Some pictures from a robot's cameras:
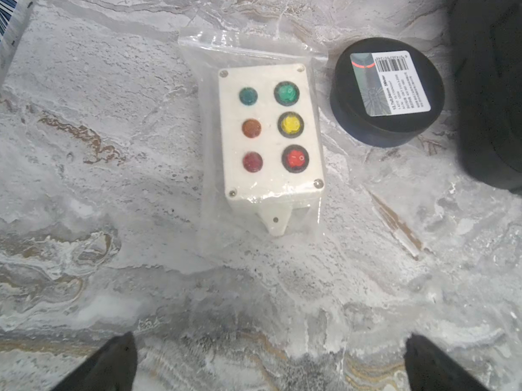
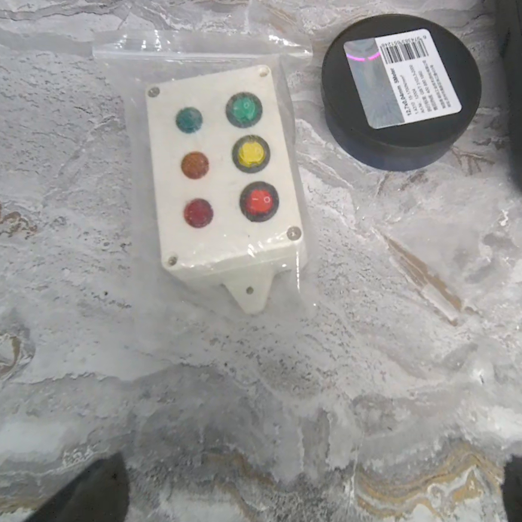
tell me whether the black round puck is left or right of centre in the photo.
right
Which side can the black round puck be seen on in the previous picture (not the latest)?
right
